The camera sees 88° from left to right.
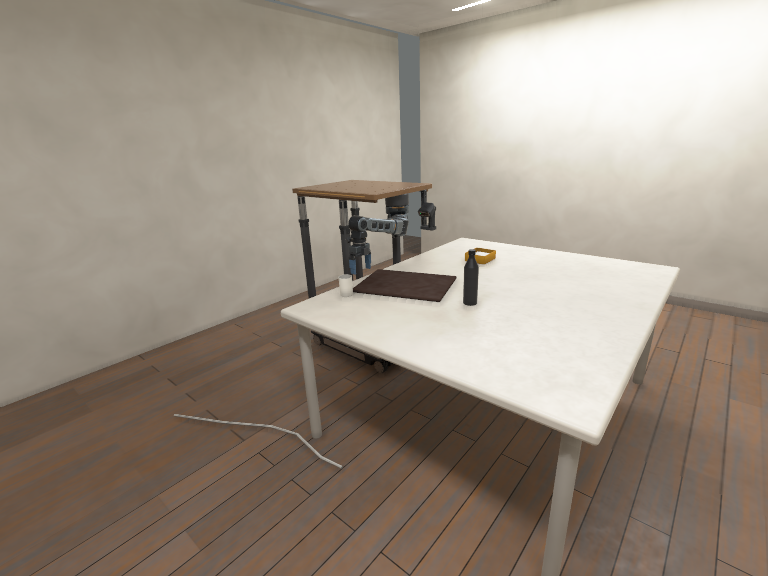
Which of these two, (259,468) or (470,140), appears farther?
(470,140)

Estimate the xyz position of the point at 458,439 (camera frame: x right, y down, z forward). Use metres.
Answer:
(0.391, 0.796, 2.082)

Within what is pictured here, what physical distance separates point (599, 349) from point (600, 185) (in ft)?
9.107

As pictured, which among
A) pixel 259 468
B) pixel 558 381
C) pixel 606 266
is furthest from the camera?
pixel 606 266

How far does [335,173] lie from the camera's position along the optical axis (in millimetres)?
4227

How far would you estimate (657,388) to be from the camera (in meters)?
2.415

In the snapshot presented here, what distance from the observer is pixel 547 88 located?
12.104 ft

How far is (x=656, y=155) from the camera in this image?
10.854 feet

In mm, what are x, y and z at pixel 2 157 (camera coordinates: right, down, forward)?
(-2212, -757, 2298)

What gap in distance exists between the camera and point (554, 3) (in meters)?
3.458

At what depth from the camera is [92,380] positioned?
2766 mm

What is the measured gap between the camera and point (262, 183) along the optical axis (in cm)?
359.7

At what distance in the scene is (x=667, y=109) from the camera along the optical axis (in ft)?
10.417

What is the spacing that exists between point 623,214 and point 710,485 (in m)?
2.504

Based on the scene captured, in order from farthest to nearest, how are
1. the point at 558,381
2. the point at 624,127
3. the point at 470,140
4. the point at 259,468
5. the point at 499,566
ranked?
the point at 470,140 → the point at 624,127 → the point at 259,468 → the point at 499,566 → the point at 558,381

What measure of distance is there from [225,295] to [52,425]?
1.517m

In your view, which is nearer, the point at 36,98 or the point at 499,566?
the point at 499,566

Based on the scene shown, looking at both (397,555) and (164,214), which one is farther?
(164,214)

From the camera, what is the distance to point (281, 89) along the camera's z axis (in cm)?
355.4

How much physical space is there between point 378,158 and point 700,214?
124.30 inches

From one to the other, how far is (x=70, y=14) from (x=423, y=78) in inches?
126.31

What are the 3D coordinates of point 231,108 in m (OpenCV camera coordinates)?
(-1.249, -1.471, 3.248)

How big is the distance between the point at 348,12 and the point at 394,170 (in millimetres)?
1785
